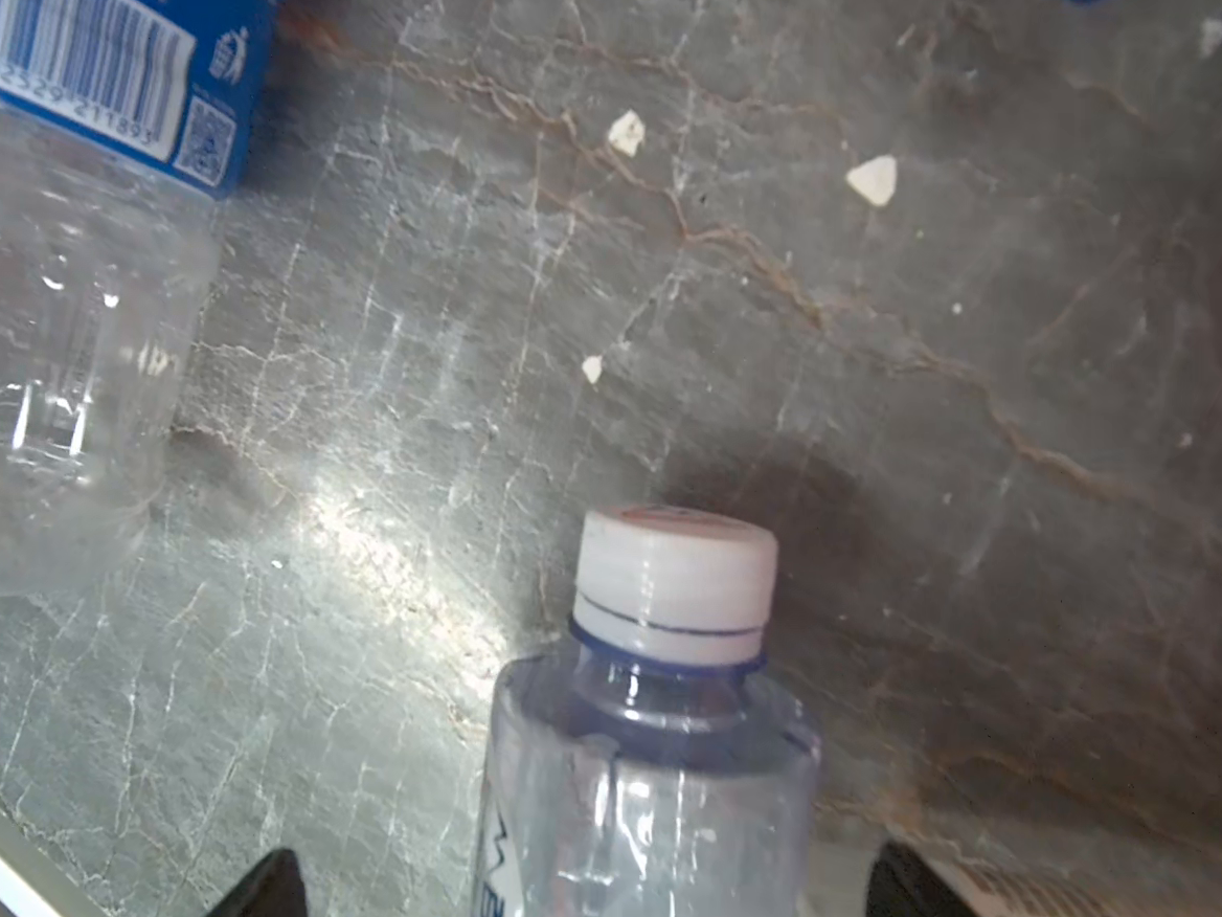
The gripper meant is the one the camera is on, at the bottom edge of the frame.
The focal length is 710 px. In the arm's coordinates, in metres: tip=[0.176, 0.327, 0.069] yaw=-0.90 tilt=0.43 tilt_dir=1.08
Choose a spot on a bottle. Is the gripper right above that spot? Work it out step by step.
Bottle: at (655, 754)
Going straight down, the gripper lands at: (577, 862)
Gap right in the picture ≈ 0.010 m
Gap up in the picture ≈ 0.015 m
Picture right, in the arm's axes = (cos(yaw), sin(yaw)) = (cos(-0.90), sin(-0.90)) = (0.622, -0.783)
Picture up, in the arm's axes = (-sin(yaw), cos(yaw)) = (0.783, 0.622)
Move = gap right × picture right + gap up × picture up = 0.010 × (0.622, -0.783) + 0.015 × (0.783, 0.622) = (0.018, 0.001) m
New position = tip + move = (0.176, 0.327) + (0.018, 0.001) = (0.194, 0.328) m
Distance to move = √(0.018² + 0.001²) = 0.018 m
Lined up (within 0.02 m)? 0.018 < 0.02, so yes
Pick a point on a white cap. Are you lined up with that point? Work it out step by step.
White cap: at (676, 571)
Going straight down, the gripper lands at: (577, 862)
Gap right in the picture ≈ 0.013 m
Gap up in the picture ≈ 0.039 m
Picture right, in the arm's axes = (cos(yaw), sin(yaw)) = (cos(-0.90), sin(-0.90)) = (0.622, -0.783)
Picture up, in the arm's axes = (-sin(yaw), cos(yaw)) = (0.783, 0.622)
Move = gap right × picture right + gap up × picture up = 0.013 × (0.622, -0.783) + 0.039 × (0.783, 0.622) = (0.039, 0.014) m
New position = tip + move = (0.176, 0.327) + (0.039, 0.014) = (0.215, 0.341) m
Distance to move = √(0.039² + 0.014²) = 0.041 m
Lined up (within 0.02 m)? 0.041 ≥ 0.02, so no
